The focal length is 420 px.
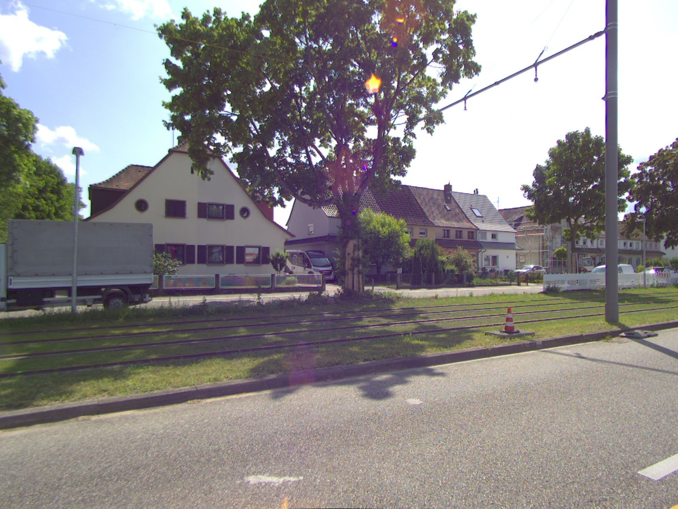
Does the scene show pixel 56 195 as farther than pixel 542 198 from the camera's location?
Yes

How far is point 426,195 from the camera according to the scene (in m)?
48.2

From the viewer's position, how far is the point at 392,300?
1616 cm

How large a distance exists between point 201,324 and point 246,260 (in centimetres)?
1929

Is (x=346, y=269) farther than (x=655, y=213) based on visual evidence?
No

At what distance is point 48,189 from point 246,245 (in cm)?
2282

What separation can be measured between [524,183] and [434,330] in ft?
71.0

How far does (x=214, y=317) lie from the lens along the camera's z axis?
11.7 metres

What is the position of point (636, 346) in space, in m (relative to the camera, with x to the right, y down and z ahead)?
(5.57, 1.65, 7.78)

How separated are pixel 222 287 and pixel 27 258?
11.1 metres

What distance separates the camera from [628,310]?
13.3m

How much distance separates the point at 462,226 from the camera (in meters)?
46.4

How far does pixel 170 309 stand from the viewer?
40.2 ft

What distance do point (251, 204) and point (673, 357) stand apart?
26.2m

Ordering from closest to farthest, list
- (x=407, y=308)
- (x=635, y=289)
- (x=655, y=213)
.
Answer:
(x=407, y=308) → (x=635, y=289) → (x=655, y=213)

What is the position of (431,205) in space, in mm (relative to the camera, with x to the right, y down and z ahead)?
(10357, -5231, 46895)

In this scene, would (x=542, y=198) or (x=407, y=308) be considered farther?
(x=542, y=198)

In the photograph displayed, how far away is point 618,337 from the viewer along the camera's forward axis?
9.07 m

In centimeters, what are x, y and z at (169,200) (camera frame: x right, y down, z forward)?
(-1092, -336, 2699)

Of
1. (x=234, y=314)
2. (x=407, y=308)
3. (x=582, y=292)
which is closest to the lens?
(x=234, y=314)

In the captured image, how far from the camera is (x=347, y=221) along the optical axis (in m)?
18.0

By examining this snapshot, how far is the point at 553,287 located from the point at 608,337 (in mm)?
15568

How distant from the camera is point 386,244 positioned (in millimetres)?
35646
